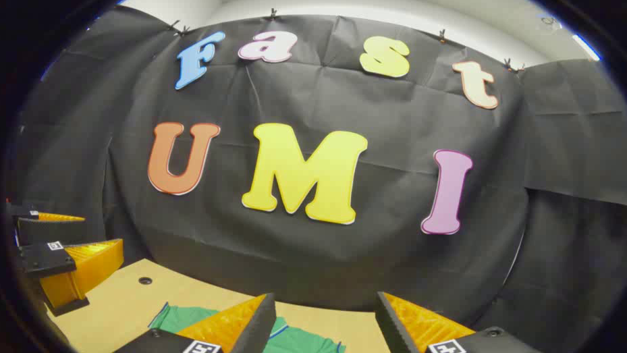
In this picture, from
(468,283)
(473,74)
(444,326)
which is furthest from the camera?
(473,74)

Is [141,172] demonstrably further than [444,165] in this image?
Yes

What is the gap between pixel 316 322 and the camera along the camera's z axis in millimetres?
519

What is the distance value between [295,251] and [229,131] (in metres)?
0.50

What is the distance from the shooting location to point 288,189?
652 mm

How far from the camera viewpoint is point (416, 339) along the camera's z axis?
5.9cm

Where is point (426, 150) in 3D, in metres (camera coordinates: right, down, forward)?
(0.360, -0.106, 0.628)

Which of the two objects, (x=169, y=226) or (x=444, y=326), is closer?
(x=444, y=326)

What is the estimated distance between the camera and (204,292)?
566mm

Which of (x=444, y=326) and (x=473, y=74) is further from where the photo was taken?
(x=473, y=74)

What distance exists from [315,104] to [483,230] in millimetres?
767

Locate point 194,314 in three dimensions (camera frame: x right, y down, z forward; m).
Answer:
(-0.354, 0.431, 0.424)

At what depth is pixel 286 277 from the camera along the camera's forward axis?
62.3cm

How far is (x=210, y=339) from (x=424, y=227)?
673mm

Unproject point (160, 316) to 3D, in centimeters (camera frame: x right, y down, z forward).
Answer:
(-43.3, 41.1, 35.2)

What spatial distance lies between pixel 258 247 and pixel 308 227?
0.584ft

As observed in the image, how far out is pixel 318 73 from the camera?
703 millimetres

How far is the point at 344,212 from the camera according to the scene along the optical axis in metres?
0.63

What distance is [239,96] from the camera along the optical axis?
711mm

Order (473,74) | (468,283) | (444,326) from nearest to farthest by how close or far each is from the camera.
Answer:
(444,326), (468,283), (473,74)

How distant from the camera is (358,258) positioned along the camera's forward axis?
608mm

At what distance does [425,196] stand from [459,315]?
60.0cm

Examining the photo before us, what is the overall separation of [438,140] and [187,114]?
0.91 meters
